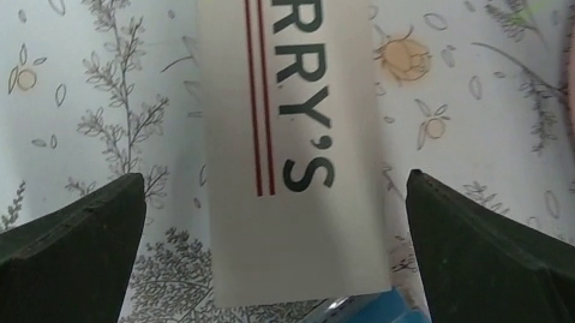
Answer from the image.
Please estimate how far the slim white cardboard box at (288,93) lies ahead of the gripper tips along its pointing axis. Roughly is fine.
Roughly 2 cm.
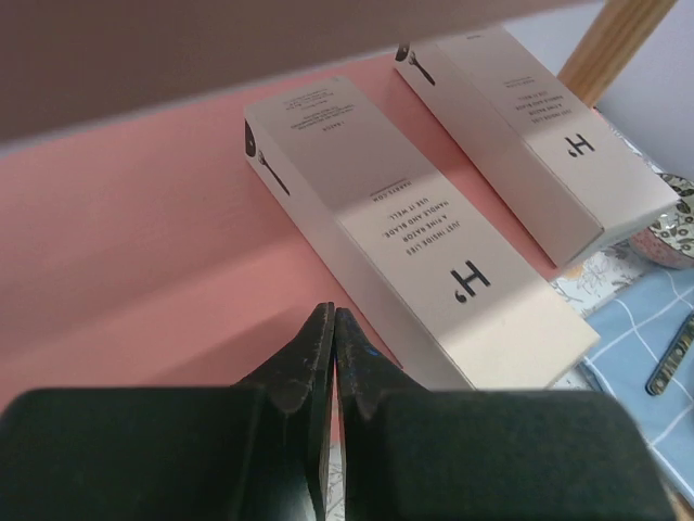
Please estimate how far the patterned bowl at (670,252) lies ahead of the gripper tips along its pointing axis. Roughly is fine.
Roughly 20 cm.
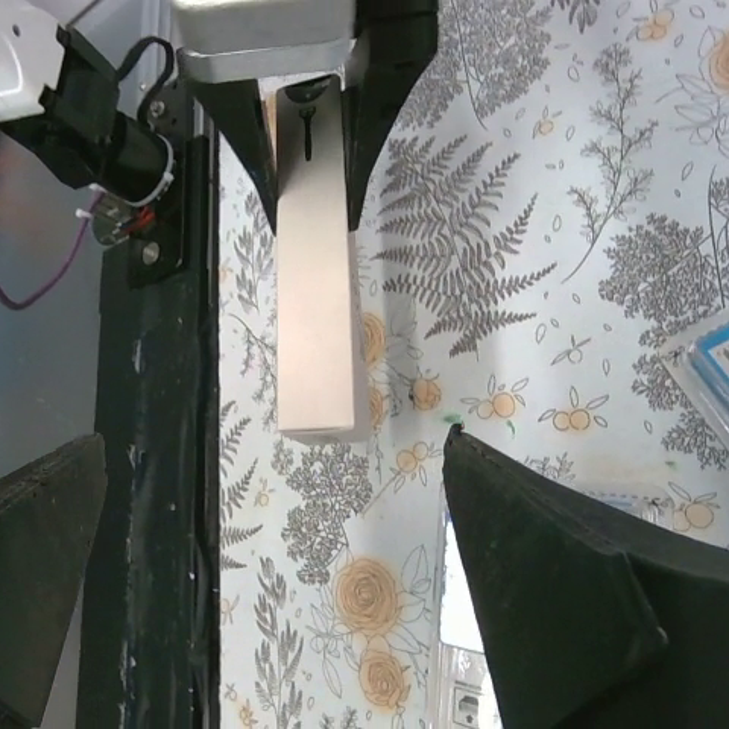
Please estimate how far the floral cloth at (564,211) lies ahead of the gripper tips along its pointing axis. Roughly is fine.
Roughly 18 cm.
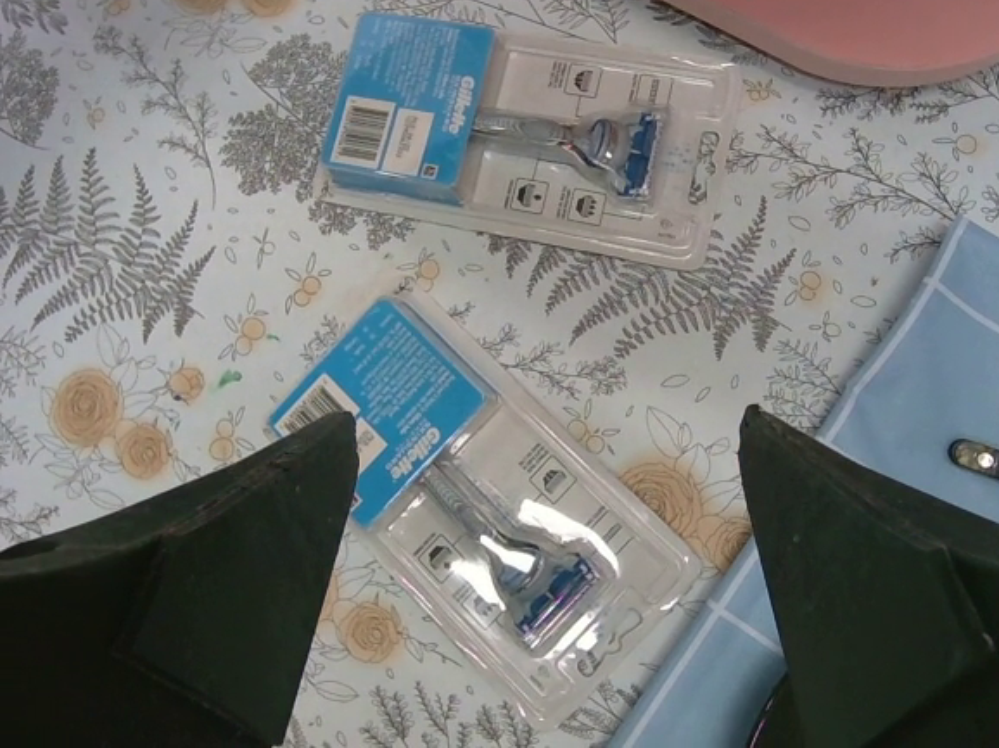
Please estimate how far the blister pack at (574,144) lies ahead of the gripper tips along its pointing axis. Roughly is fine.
Roughly 19 cm.
